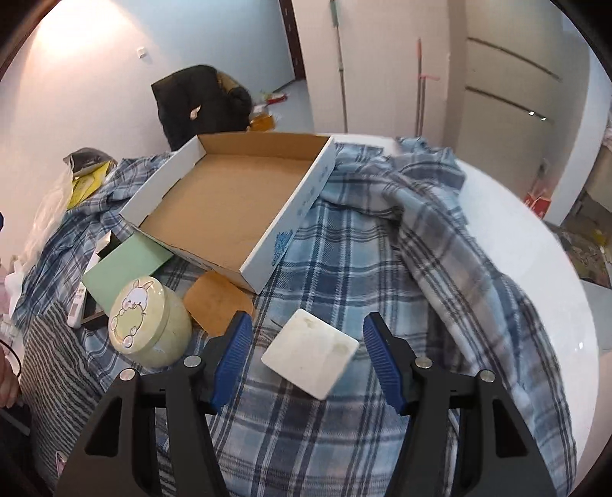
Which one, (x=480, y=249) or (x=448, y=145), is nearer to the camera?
(x=480, y=249)

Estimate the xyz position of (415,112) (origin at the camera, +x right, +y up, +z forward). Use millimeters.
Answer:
(709, 920, 1189)

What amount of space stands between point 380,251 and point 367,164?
0.107 meters

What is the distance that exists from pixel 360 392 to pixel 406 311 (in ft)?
0.225

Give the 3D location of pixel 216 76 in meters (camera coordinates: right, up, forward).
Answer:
(-0.542, 1.092, 1.052)

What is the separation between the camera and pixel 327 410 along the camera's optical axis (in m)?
0.130

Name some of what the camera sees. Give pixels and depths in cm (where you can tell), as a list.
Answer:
- tray (306, 199): 21.5 cm
- plaid cloth (363, 249): 20.1 cm
- white round table (536, 267)
- white square tile (310, 353)

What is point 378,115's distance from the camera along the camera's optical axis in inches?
51.56

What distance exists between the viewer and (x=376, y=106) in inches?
49.79

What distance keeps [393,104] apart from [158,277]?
1576 millimetres

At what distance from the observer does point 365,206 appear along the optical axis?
0.719 ft

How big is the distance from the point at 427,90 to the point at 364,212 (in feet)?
4.751

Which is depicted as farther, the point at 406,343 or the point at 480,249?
the point at 480,249

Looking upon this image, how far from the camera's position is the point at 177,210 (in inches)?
10.92

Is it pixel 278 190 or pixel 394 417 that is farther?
pixel 278 190

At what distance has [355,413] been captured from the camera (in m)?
0.125

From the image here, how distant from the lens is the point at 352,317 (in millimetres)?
168

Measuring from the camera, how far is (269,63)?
2.636m
